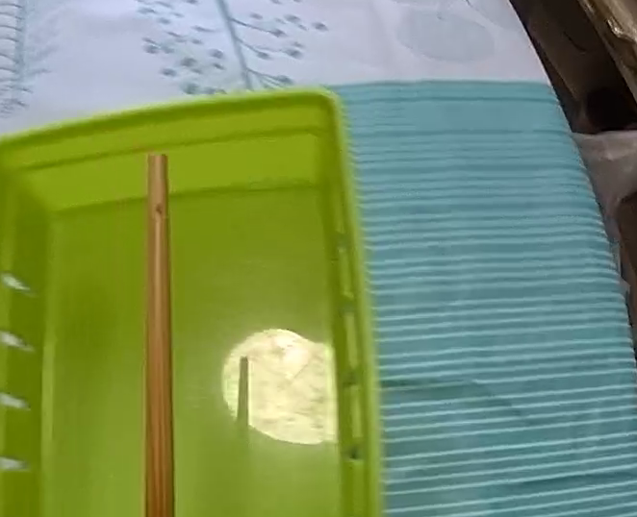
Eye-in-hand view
Of the spot at <547, 345> and the spot at <11, 31>, the more distant from the viewpoint is the spot at <11, 31>.
The distance from the spot at <67, 428> to the spot at <132, 112> is 4 inches.
The spot at <591, 94> appears at a camera distance of 32 inches.
In this photo, of the spot at <67, 47> and the spot at <67, 428>, the more distant one is the spot at <67, 47>.
In camera coordinates, the spot at <388, 282> has a depth of 8 inches.
Along the camera's viewing axis, the spot at <132, 112> is 7 inches out.
